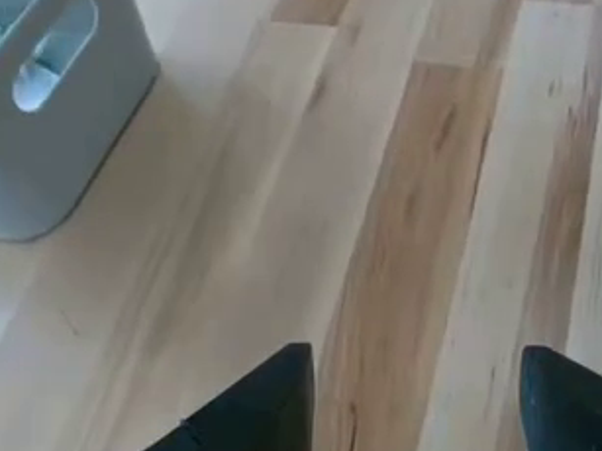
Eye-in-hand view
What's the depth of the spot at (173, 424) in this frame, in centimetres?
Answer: 23.9cm.
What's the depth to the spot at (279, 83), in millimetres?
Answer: 321mm from the camera.
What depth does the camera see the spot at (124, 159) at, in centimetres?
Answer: Roughly 31.6cm.
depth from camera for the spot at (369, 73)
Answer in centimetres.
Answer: It's 31.2cm away.
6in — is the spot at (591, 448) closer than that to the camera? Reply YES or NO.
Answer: YES
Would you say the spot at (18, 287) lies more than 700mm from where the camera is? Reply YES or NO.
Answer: NO
